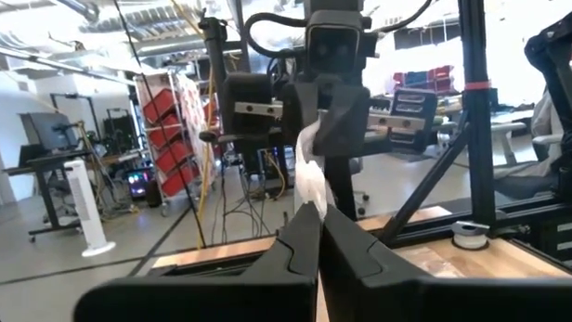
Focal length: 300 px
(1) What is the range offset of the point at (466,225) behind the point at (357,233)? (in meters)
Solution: 0.52 meters
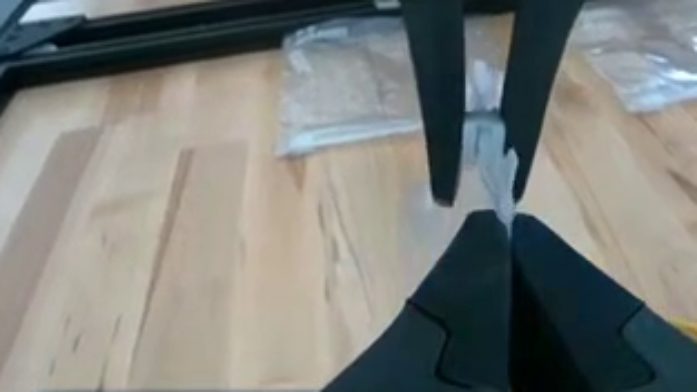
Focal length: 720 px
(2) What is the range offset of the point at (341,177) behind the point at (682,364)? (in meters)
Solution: 0.36 meters
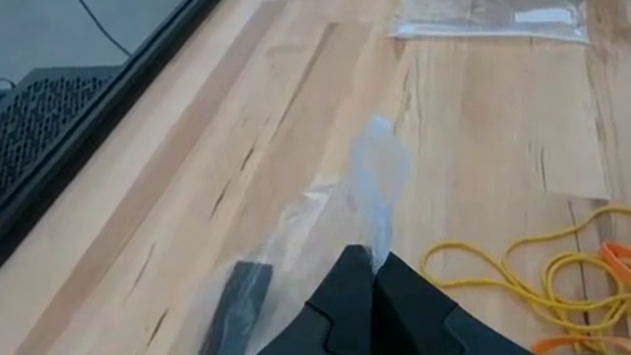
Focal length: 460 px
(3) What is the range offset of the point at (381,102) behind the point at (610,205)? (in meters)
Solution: 0.09 meters
